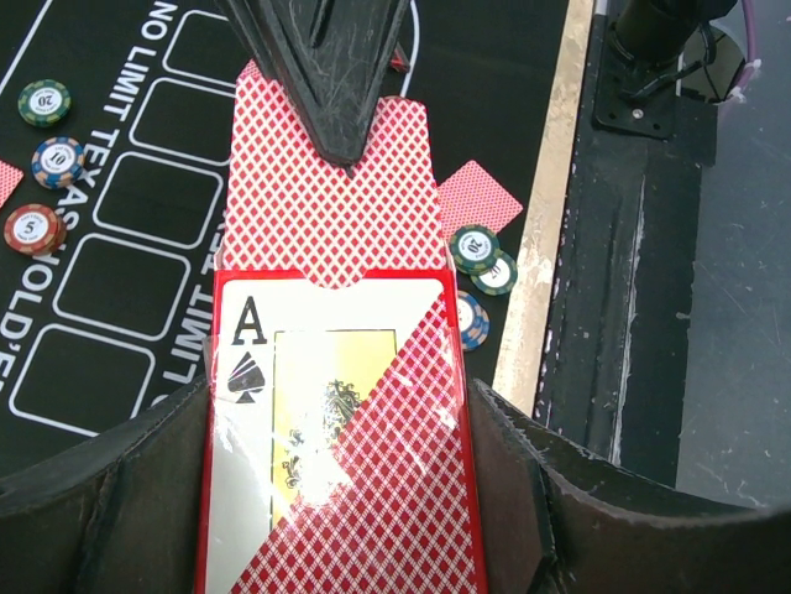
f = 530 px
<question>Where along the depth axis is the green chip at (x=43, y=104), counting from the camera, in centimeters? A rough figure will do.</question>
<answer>Depth: 44 cm.</answer>
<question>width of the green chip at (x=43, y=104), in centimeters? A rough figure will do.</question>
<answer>Around 4 cm, I'd say.</answer>
